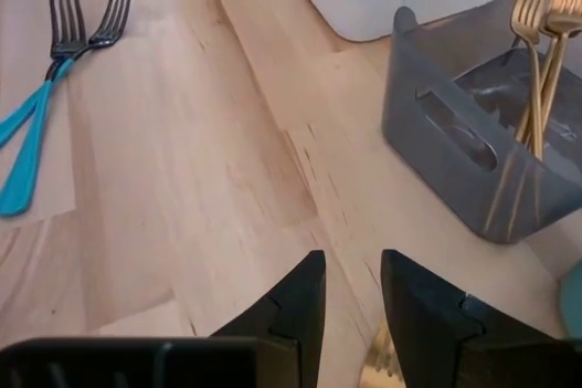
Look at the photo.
(1) I need the grey bin at (493,166) at the gold utensil at (376,370). Do I move it left or right in the picture?
Solution: left
(2) If the gripper moves 2.2 cm forward, will its fingertips overshoot the gold utensil at (376,370)? Write 1 for yes and 0 for no.
Solution: 0
(3) Against the gold utensil at (376,370), is the grey bin at (493,166) down or up in the picture?
Solution: up
